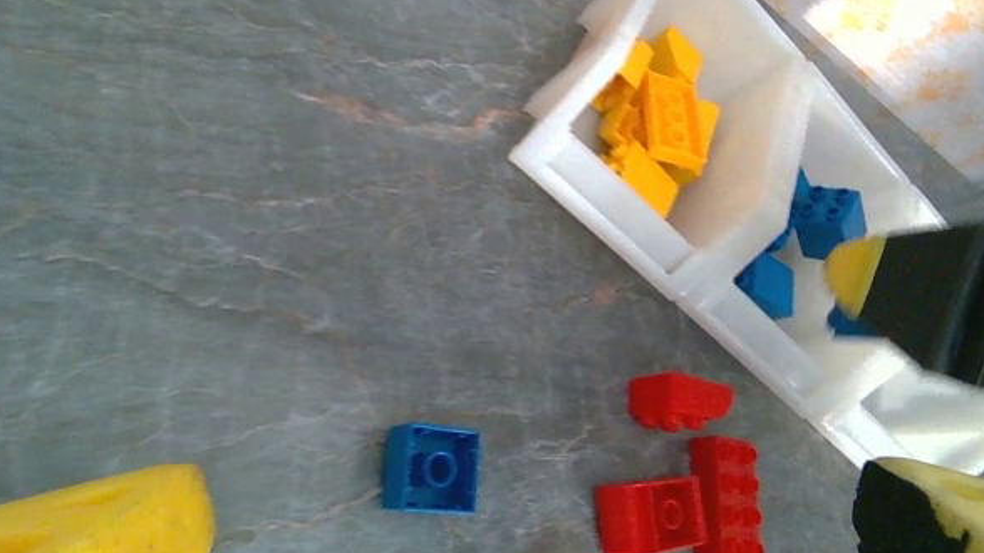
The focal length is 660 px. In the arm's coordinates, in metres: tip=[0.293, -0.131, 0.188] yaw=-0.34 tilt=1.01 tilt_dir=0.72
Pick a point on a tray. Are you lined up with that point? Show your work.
Tray: at (602, 220)
Spot straight below the gripper: (218, 506)
Offset right in the image ≈ 0.152 m
Offset up in the image ≈ 0.133 m
Image right, in the arm's axes = (cos(yaw), sin(yaw)) = (cos(-0.34), sin(-0.34)) = (0.943, -0.333)
Image up, in the arm's axes = (-sin(yaw), cos(yaw)) = (0.333, 0.943)
Move = offset right × image right + offset up × image up = 0.152 × (0.943, -0.333) + 0.133 × (0.333, 0.943) = (0.188, 0.075) m
Target = tip + move = (0.293, -0.131) + (0.188, 0.075) = (0.481, -0.056) m
Distance to move = √(0.188² + 0.075²) = 0.202 m
Lined up (within 0.02 m)? 0.202 ≥ 0.02, so no
